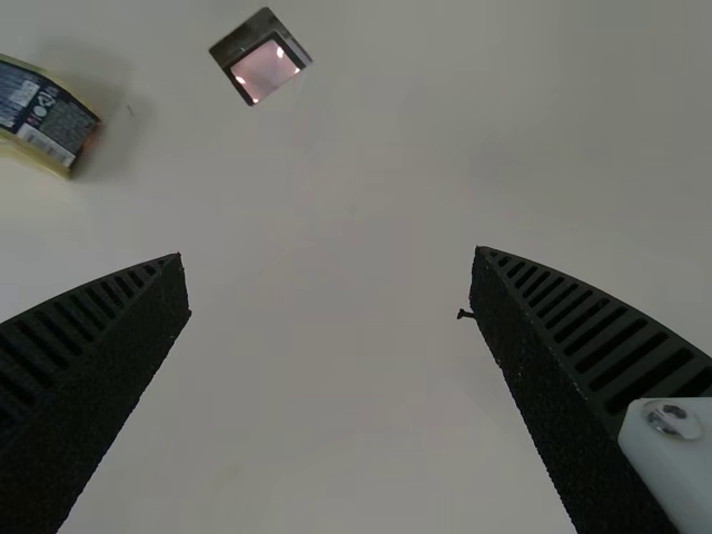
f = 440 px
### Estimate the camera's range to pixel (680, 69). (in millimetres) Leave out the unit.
235

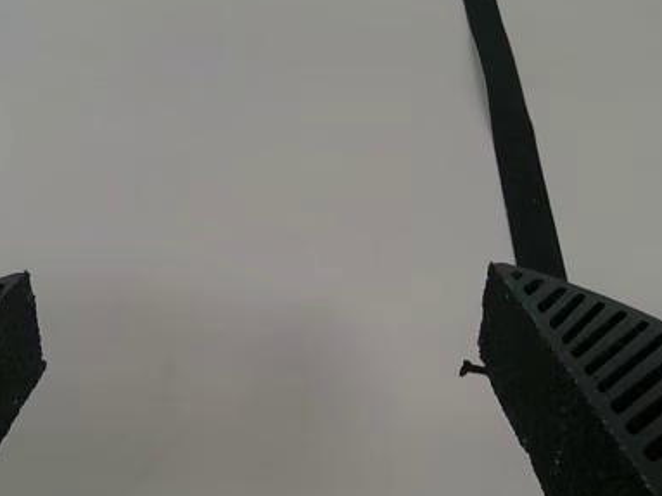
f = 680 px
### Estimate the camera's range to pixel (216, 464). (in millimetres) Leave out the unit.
275

